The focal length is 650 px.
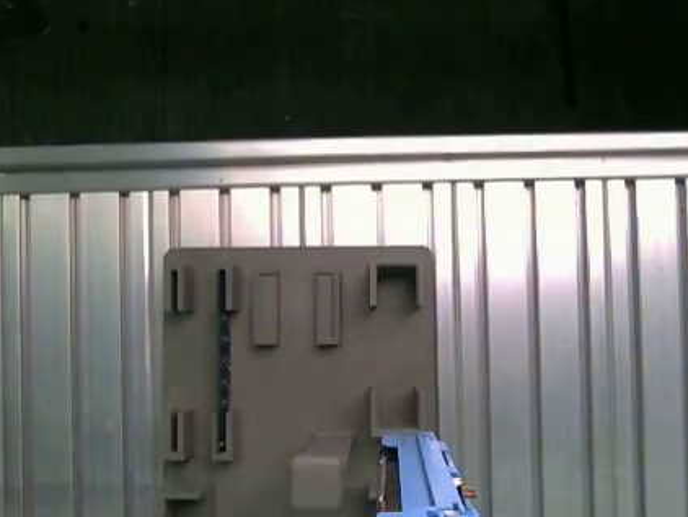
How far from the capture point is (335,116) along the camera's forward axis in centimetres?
132.7

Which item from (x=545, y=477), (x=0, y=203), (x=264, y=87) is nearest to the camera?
(x=545, y=477)

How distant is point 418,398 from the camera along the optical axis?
1.517ft

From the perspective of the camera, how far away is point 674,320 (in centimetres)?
48.4

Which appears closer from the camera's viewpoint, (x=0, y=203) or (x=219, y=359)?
(x=219, y=359)

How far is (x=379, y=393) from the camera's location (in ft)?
1.579

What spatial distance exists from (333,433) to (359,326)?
82mm

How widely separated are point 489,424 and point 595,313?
119mm

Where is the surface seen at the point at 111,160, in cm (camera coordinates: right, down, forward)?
(-18.0, -7.5, 52.4)

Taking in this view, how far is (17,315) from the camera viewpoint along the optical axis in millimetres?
517

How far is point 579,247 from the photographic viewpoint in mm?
495

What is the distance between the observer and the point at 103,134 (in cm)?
135.9

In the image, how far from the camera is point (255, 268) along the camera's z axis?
0.495 meters

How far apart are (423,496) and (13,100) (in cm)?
143.7

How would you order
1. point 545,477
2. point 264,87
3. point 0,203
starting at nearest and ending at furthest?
point 545,477 → point 0,203 → point 264,87

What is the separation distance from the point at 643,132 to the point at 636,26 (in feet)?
3.157

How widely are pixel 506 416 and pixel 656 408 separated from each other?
0.117 metres

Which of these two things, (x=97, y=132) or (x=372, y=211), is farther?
(x=97, y=132)

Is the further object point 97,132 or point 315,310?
point 97,132

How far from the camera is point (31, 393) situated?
509mm

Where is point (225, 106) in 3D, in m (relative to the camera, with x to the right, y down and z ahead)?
(-0.235, -0.302, 1.346)

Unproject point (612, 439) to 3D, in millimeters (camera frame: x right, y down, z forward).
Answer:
(208, 140, 477)

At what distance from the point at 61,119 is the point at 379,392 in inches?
44.55
